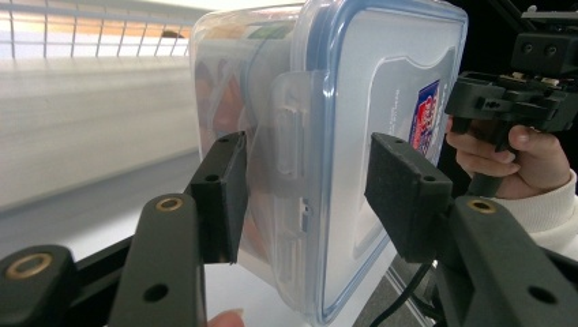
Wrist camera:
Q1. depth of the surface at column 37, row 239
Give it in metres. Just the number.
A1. 0.240

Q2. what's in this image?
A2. A gripper's two black jaws are positioned on either side of a clear plastic storage container with a blue seal, with a hand holding a black device at the right.

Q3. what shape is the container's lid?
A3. Rectangular with rounded corners

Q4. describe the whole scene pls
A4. A clear lidded container with blue edging stands tilted between two black gripper jaws. On the left there's a white surface with a white wire rack or grille above it. On the right, a hand coming out of a white sleeve grips a black mechanical device against a dark background.

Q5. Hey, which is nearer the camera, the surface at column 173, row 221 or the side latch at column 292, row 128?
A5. surface at column 173, row 221

